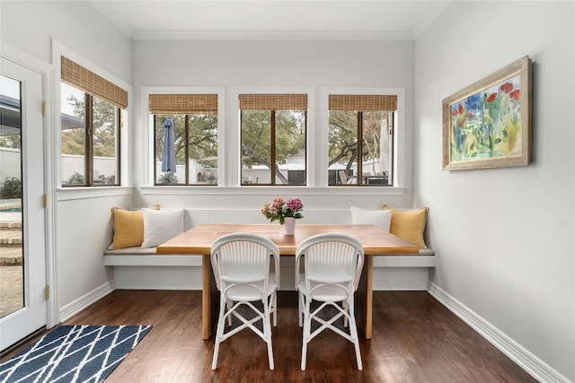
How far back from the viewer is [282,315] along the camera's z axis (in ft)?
9.37

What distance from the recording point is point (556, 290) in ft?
6.04

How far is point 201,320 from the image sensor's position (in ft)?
9.02

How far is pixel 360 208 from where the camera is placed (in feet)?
12.7

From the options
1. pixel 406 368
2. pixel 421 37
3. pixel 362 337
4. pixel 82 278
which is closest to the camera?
pixel 406 368

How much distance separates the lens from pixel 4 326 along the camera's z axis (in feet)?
7.06

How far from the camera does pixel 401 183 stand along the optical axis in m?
3.89

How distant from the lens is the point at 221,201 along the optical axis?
389cm

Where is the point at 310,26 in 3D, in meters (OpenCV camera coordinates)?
(0.26, -1.89, 3.61)

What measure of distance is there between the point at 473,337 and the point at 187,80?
392cm

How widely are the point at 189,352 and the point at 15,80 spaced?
7.54 feet

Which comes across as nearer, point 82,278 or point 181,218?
point 82,278

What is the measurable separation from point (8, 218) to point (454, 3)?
4.08m

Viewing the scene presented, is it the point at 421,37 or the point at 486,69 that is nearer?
the point at 486,69

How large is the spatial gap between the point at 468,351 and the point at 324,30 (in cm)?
347

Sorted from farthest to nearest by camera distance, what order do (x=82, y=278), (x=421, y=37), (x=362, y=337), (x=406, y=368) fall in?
(x=421, y=37) > (x=82, y=278) > (x=362, y=337) > (x=406, y=368)

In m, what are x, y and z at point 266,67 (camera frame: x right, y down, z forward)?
(-0.26, -1.51, 3.83)

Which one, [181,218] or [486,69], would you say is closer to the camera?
[486,69]

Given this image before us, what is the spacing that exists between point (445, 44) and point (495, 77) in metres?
1.01

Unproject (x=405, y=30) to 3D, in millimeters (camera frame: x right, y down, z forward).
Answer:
(1394, -1908, 3713)

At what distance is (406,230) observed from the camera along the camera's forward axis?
11.4 ft

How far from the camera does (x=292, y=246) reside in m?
2.23

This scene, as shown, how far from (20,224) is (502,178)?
3533mm
